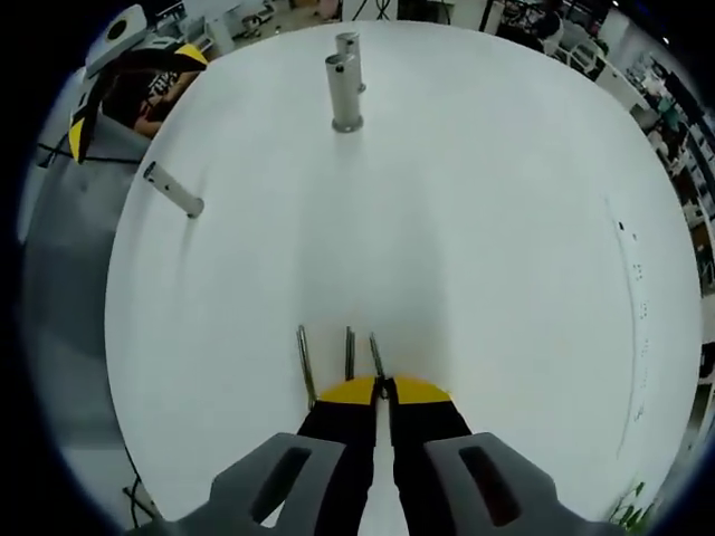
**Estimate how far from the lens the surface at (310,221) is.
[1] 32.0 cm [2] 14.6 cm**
2

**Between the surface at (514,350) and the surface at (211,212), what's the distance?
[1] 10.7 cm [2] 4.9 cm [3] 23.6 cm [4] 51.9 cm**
3

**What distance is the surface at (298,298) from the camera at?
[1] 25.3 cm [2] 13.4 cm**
2

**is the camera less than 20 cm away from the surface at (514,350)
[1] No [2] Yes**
2

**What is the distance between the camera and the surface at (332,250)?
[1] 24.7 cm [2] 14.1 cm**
2

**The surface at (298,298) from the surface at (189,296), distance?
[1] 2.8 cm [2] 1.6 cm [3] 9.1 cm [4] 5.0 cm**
3

